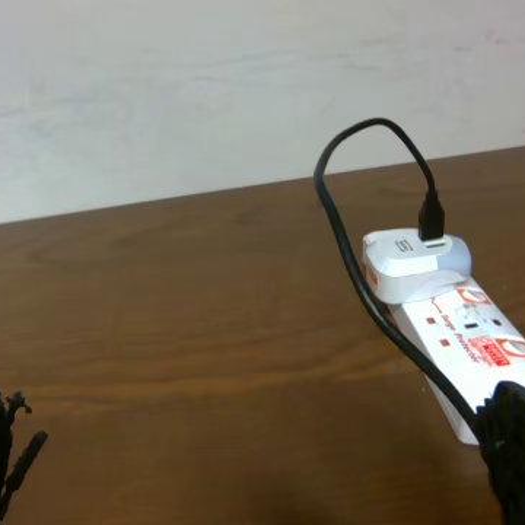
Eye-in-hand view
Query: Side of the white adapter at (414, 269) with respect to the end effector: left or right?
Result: right
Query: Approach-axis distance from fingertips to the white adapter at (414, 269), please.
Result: 0.223 m
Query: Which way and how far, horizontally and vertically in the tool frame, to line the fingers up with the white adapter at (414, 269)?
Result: right: 0.120 m; down: 0.070 m
